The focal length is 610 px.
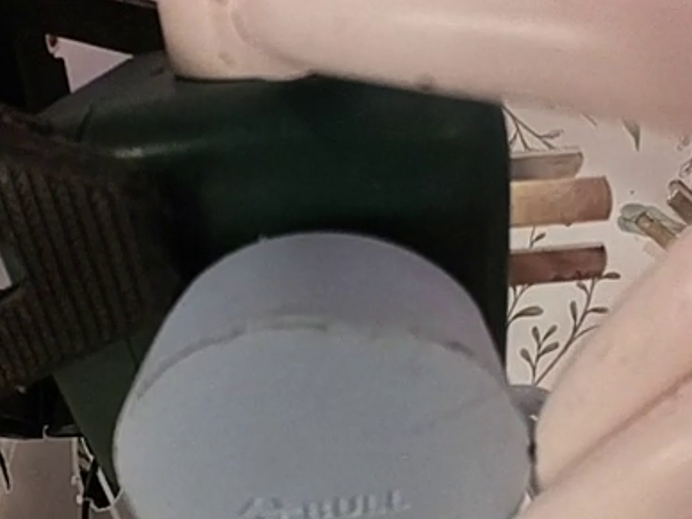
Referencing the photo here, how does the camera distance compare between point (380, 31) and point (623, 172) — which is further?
point (623, 172)

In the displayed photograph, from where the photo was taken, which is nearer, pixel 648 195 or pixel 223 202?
pixel 223 202

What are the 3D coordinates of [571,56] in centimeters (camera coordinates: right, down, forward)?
(1.4, -1.3, 3.5)

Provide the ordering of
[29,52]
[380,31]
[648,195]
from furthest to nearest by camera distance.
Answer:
[648,195], [29,52], [380,31]

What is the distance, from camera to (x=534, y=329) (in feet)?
0.755

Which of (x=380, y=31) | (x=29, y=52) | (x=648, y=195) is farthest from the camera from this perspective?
(x=648, y=195)

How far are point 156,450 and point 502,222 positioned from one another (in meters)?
0.039

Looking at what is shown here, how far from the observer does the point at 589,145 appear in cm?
23.1

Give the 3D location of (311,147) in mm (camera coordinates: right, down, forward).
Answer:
(-3, -10, 55)

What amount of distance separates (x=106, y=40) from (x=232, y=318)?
0.277 ft

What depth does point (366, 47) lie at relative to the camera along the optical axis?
0.140 feet

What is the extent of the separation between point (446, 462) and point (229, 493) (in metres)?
0.018

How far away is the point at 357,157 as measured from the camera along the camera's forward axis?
0.181ft

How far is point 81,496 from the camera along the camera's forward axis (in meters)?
0.430

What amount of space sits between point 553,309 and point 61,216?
0.680 ft

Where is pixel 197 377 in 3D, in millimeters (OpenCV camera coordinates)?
(-11, 9, 44)

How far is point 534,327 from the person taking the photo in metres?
0.231

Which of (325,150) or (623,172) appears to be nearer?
(325,150)

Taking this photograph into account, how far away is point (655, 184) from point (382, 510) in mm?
203

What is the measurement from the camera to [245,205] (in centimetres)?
5.6

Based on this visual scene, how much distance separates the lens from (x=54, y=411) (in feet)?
1.176

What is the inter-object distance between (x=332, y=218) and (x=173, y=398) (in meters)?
0.022

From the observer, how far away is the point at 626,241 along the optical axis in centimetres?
21.2
